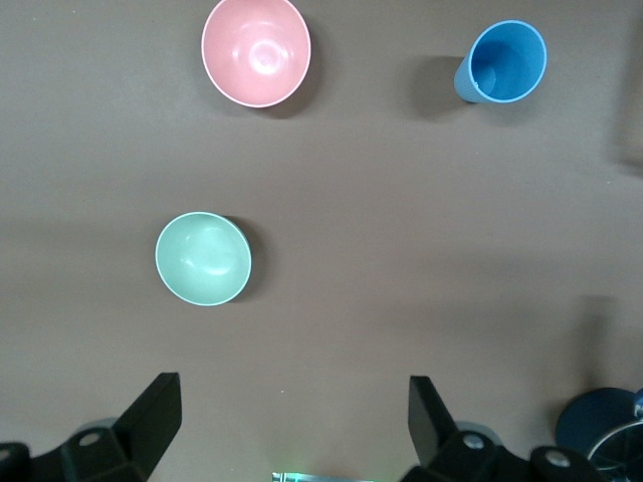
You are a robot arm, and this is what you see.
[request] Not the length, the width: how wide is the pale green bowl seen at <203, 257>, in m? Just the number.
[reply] 0.135
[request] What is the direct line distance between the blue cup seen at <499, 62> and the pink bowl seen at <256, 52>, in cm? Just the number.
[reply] 31.7
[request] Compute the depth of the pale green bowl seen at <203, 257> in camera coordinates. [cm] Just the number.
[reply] 58.6
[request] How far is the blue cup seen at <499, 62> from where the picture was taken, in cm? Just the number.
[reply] 49.5
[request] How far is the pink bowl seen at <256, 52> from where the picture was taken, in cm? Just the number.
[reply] 51.4
